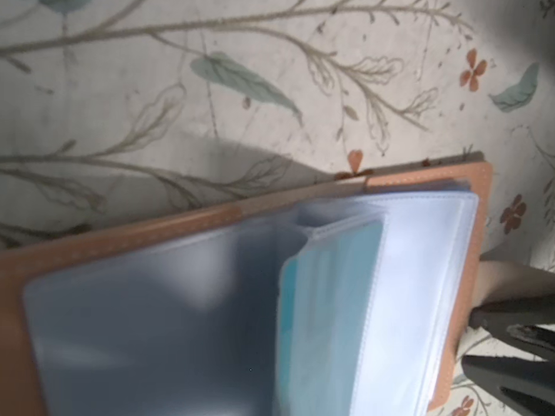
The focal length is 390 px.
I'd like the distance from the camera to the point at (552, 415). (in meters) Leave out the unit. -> 0.141
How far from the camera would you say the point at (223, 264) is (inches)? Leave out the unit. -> 3.9
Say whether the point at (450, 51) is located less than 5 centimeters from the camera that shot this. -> no
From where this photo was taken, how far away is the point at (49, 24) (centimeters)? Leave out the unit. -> 7.3
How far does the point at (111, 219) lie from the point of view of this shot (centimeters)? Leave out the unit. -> 8.6
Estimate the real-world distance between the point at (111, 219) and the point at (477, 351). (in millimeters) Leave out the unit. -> 171
